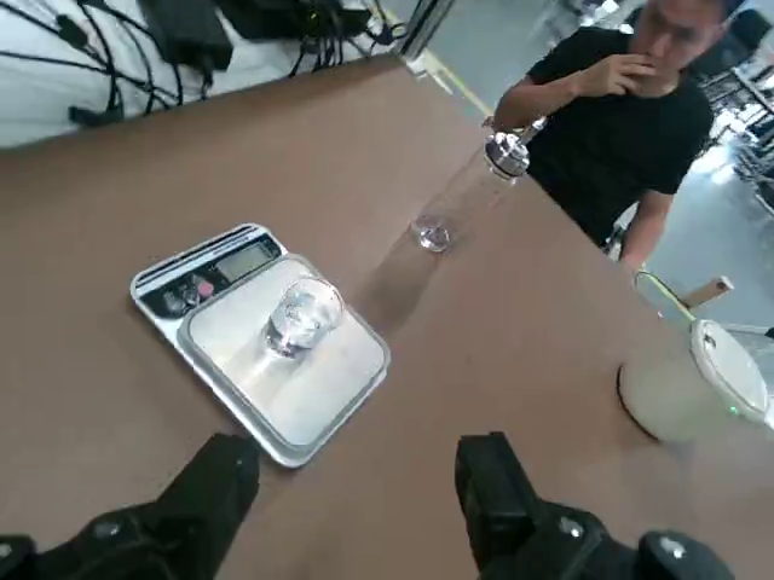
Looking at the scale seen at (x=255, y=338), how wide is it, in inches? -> 4.9 inches
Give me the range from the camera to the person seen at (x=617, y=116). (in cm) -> 120.1 centimeters
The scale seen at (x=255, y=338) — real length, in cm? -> 20.4 centimeters
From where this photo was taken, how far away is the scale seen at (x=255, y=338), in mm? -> 391 millimeters
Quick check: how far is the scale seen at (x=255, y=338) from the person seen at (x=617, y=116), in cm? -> 118.1 centimeters
